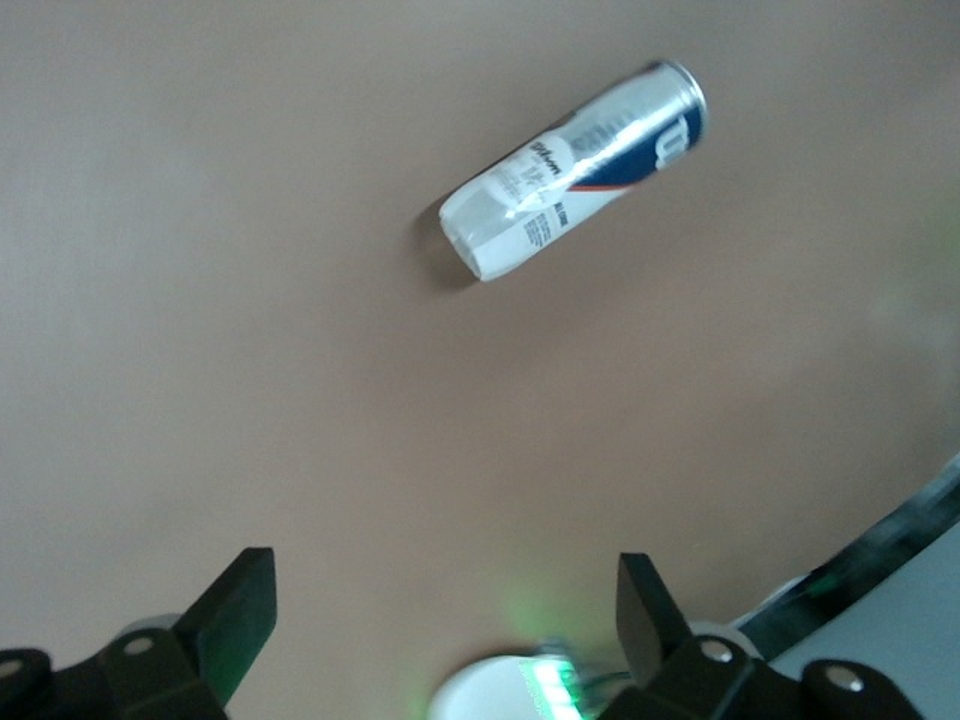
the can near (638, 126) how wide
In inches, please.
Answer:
2.8 inches
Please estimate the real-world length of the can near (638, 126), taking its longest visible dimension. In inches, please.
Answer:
8.6 inches
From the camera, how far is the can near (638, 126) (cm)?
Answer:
43.0 centimeters
